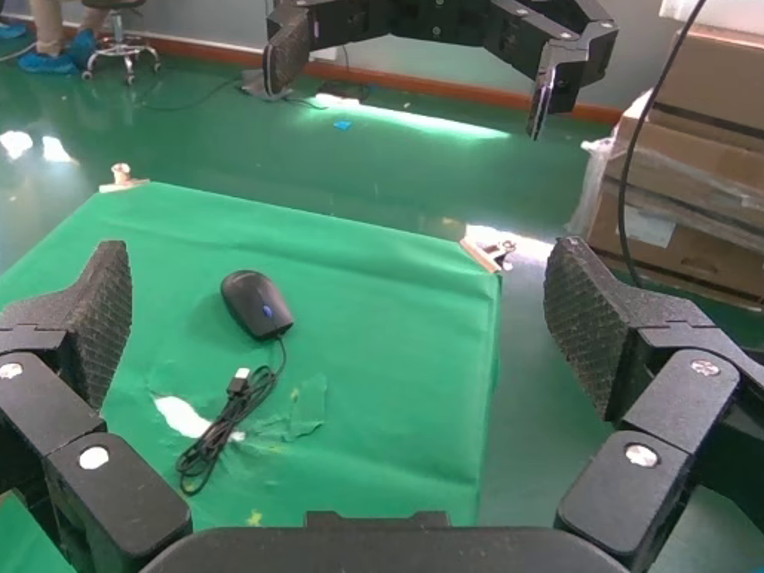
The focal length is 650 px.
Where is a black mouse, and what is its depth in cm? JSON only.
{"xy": [257, 302], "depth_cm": 70.4}
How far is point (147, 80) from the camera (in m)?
3.005
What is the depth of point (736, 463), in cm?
9.9
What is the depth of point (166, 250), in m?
0.815
